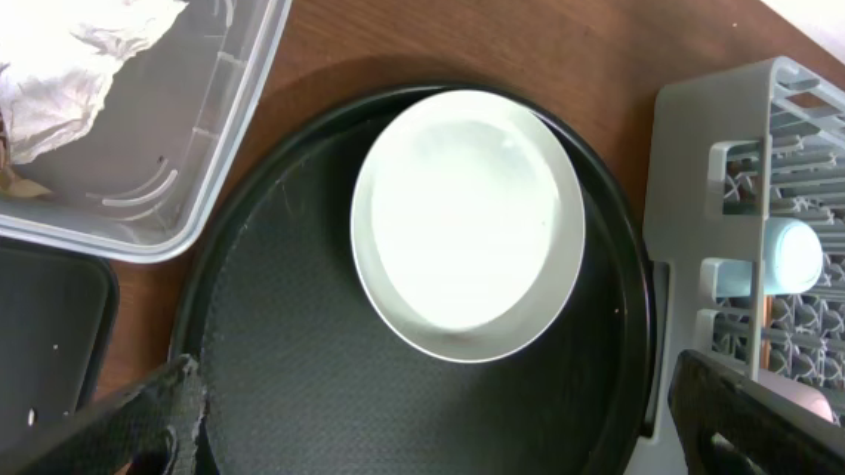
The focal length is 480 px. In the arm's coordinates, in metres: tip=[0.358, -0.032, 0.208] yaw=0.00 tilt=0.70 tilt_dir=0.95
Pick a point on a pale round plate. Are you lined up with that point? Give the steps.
Pale round plate: pixel (468, 216)
Where the gripper would land if it went straight down: (280, 293)
Error right in the picture: about 0.130 m
Error up in the picture: about 0.053 m
Picture right, in the arm's axes = (cos(yaw), sin(yaw)) = (cos(0.00), sin(0.00)) = (1.000, 0.000)
Picture up, in the arm's axes = (-sin(yaw), cos(yaw)) = (0.000, 1.000)
Move = error right * picture right + error up * picture up = 0.130 * (1.000, 0.000) + 0.053 * (0.000, 1.000) = (0.130, 0.053) m
Target = tip + move = (0.358, -0.032) + (0.130, 0.053) = (0.488, 0.021) m
Distance to move = sqrt(0.130^2 + 0.053^2) = 0.140 m
Lined up (within 0.02 m)? 0.140 >= 0.02, so no
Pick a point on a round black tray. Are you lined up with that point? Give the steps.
Round black tray: pixel (333, 401)
Where the gripper would land if it went straight down: (280, 293)
Error right in the picture: about 0.035 m
Error up in the picture: about -0.068 m
Picture right, in the arm's axes = (cos(yaw), sin(yaw)) = (cos(0.00), sin(0.00)) = (1.000, 0.000)
Picture up, in the arm's axes = (-sin(yaw), cos(yaw)) = (0.000, 1.000)
Move = error right * picture right + error up * picture up = 0.035 * (1.000, 0.000) + (-0.068) * (0.000, 1.000) = (0.035, -0.068) m
Target = tip + move = (0.358, -0.032) + (0.035, -0.068) = (0.393, -0.100) m
Distance to move = sqrt(0.035^2 + (-0.068)^2) = 0.076 m
Lined up (within 0.02 m)? 0.076 >= 0.02, so no
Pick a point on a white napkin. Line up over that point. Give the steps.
White napkin: pixel (71, 11)
Where the gripper would land if it went straight down: (280, 293)
Error right in the picture: about -0.106 m
Error up in the picture: about 0.137 m
Picture right, in the arm's axes = (cos(yaw), sin(yaw)) = (cos(0.00), sin(0.00)) = (1.000, 0.000)
Picture up, in the arm's axes = (-sin(yaw), cos(yaw)) = (0.000, 1.000)
Move = error right * picture right + error up * picture up = -0.106 * (1.000, 0.000) + 0.137 * (0.000, 1.000) = (-0.106, 0.137) m
Target = tip + move = (0.358, -0.032) + (-0.106, 0.137) = (0.252, 0.105) m
Distance to move = sqrt((-0.106)^2 + 0.137^2) = 0.173 m
Already lined up (within 0.02 m)? 0.173 >= 0.02, so no
